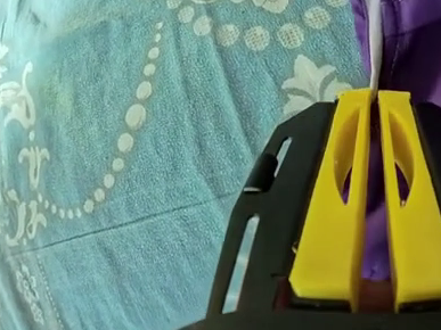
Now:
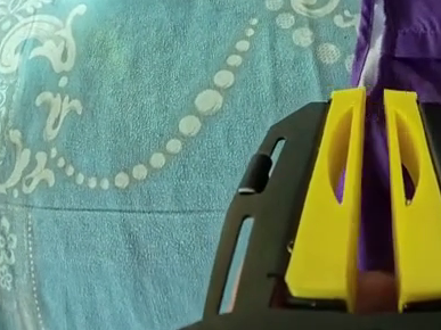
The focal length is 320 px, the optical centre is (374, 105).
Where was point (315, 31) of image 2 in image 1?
[212, 16]
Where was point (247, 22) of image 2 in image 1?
[154, 28]
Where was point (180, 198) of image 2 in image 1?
[132, 209]
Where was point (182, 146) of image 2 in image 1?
[124, 162]
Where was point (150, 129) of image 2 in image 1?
[98, 154]
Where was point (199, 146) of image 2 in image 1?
[136, 158]
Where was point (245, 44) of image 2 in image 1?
[155, 51]
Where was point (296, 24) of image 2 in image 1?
[196, 14]
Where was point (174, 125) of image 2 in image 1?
[114, 146]
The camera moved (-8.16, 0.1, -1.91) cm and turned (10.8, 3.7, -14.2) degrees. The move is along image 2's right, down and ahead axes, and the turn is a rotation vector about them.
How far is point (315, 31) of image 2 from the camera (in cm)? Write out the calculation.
Same point in image 1: (212, 16)
Lens distortion: too large to triangulate
Estimated depth ≈ 26.0 cm
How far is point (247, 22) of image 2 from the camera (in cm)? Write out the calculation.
Same point in image 1: (154, 28)
Lens distortion: too large to triangulate
Estimated depth ≈ 25.4 cm
